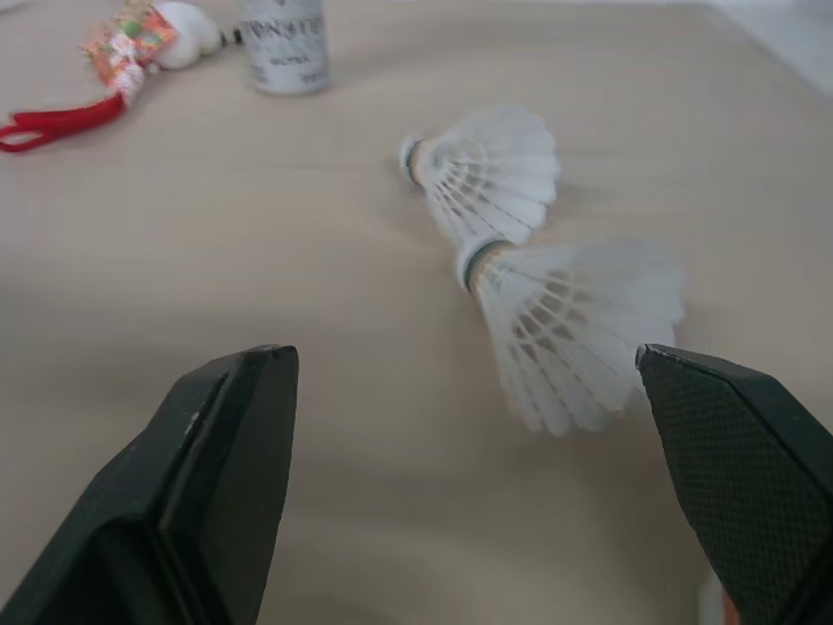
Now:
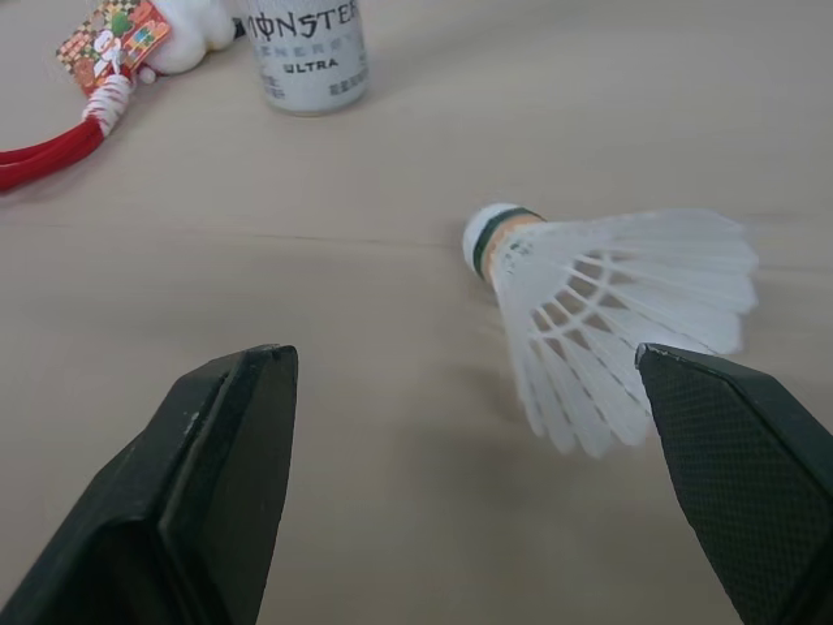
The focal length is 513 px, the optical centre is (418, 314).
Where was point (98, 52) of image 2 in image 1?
[114, 49]
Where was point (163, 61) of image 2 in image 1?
[167, 59]
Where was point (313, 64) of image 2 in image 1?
[292, 59]
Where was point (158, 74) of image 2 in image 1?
[161, 69]
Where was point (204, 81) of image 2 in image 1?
[200, 75]
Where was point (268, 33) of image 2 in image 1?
[260, 35]
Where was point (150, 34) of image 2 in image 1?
[160, 37]
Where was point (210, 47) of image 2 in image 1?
[202, 52]
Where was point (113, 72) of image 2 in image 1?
[131, 63]
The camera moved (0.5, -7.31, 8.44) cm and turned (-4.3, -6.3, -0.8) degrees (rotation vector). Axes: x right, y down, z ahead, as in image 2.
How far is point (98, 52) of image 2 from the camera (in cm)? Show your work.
In image 1: (114, 49)
Lens distortion: small
With the camera's turn undone = (114, 49) rotated by (4.3, 6.3, 0.8) degrees = (179, 11)
Parallax in x = 179 - 98 = 81 px
Pixels from centre = 179 - 418 = -239 px
Depth = (focal length * move right - pixels from centre * move ahead) / parallax = (513 * 0.5 - (-239) * 8.44) / 81 = (256.5 - (-2017.16)) / 81 = 2273.66 / 81 = 28.1 cm
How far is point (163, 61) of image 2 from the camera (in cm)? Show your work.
In image 1: (167, 59)
Lens distortion: small
With the camera's turn undone = (167, 59) rotated by (4.3, 6.3, 0.8) degrees = (229, 19)
Parallax in x = 229 - 163 = 66 px
Pixels from centre = 229 - 418 = -189 px
Depth = (focal length * move right - pixels from centre * move ahead) / parallax = (513 * 0.5 - (-189) * 8.44) / 66 = (256.5 - (-1595.16)) / 66 = 1851.66 / 66 = 28.1 cm
